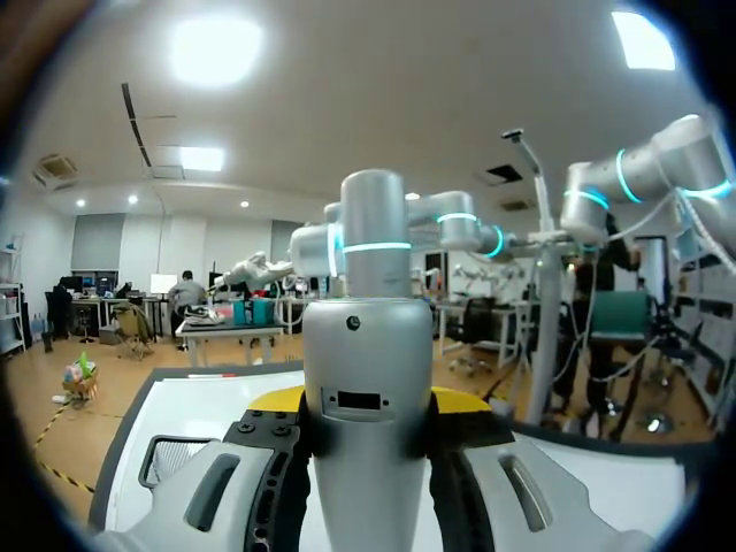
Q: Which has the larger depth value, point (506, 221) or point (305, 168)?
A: point (506, 221)
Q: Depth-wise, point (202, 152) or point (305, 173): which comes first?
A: point (202, 152)
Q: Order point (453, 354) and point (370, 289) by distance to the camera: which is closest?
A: point (370, 289)
